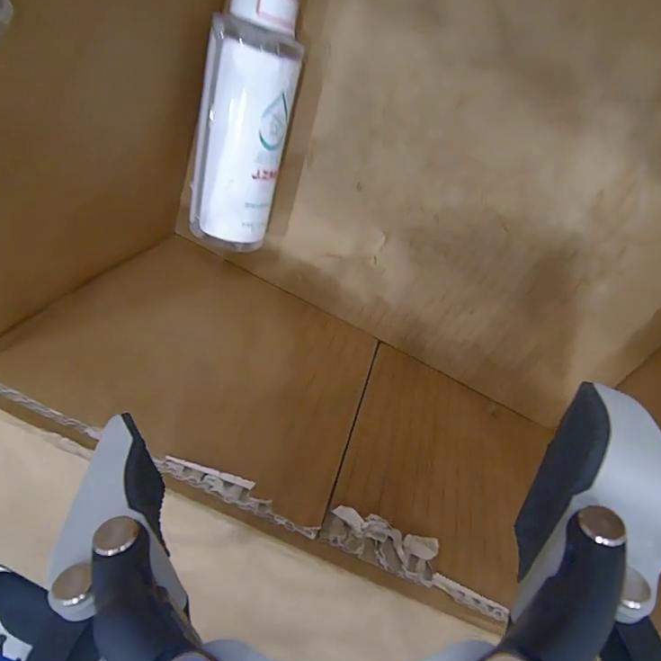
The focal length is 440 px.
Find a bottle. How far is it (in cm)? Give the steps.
Location: (246, 130)
Edge pixels: (206, 64), (299, 78)
Apparent span = √((299 − 206)² + (78 − 64)²) = 94 px
Actual span ≈ 4.1 cm
Depth = focal length × actual span / apparent span = 440 × 4.1 / 94 = 19.2 cm
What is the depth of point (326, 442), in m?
0.20
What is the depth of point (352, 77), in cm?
20.2
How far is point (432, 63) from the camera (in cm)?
19.3
